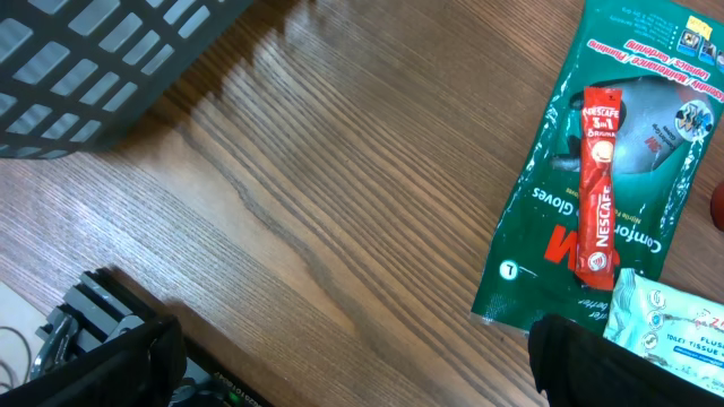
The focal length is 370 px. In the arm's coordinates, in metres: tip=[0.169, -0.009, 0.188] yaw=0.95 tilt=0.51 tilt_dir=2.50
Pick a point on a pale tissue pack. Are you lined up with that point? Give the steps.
Pale tissue pack: pixel (664, 322)
Spot straight below the gripper: (358, 260)
Offset right in the image ≈ 0.224 m
Offset up in the image ≈ -0.040 m
Image right, in the arm's axes = (cos(yaw), sin(yaw)) = (cos(0.95), sin(0.95)) = (0.582, 0.813)
Image up, in the arm's axes = (-sin(yaw), cos(yaw)) = (-0.813, 0.582)
Move = offset right * image right + offset up * image up = 0.224 * (0.582, 0.813) + (-0.040) * (-0.813, 0.582) = (0.163, 0.159) m
Goal = tip + move = (0.169, -0.009) + (0.163, 0.159) = (0.332, 0.150) m
Length of the move = sqrt(0.163^2 + 0.159^2) = 0.228 m
Lined up (within 0.02 m)? 0.228 >= 0.02, so no
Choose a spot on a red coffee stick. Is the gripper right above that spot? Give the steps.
Red coffee stick: pixel (602, 100)
Spot straight below the gripper: (358, 260)
Offset right in the image ≈ 0.188 m
Offset up in the image ≈ 0.128 m
Image right, in the arm's axes = (cos(yaw), sin(yaw)) = (cos(0.95), sin(0.95)) = (0.582, 0.813)
Image up, in the arm's axes = (-sin(yaw), cos(yaw)) = (-0.813, 0.582)
Move = offset right * image right + offset up * image up = 0.188 * (0.582, 0.813) + 0.128 * (-0.813, 0.582) = (0.005, 0.227) m
Goal = tip + move = (0.169, -0.009) + (0.005, 0.227) = (0.174, 0.218) m
Length of the move = sqrt(0.005^2 + 0.227^2) = 0.227 m
Lined up (within 0.02 m)? 0.227 >= 0.02, so no
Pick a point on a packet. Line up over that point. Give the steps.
Packet: pixel (647, 46)
Spot straight below the gripper: (358, 260)
Offset right in the image ≈ 0.226 m
Offset up in the image ≈ 0.173 m
Image right, in the arm's axes = (cos(yaw), sin(yaw)) = (cos(0.95), sin(0.95)) = (0.582, 0.813)
Image up, in the arm's axes = (-sin(yaw), cos(yaw)) = (-0.813, 0.582)
Move = offset right * image right + offset up * image up = 0.226 * (0.582, 0.813) + 0.173 * (-0.813, 0.582) = (-0.009, 0.284) m
Goal = tip + move = (0.169, -0.009) + (-0.009, 0.284) = (0.160, 0.275) m
Length of the move = sqrt((-0.009)^2 + 0.284^2) = 0.284 m
Lined up before moving (within 0.02 m)? 0.284 >= 0.02, so no
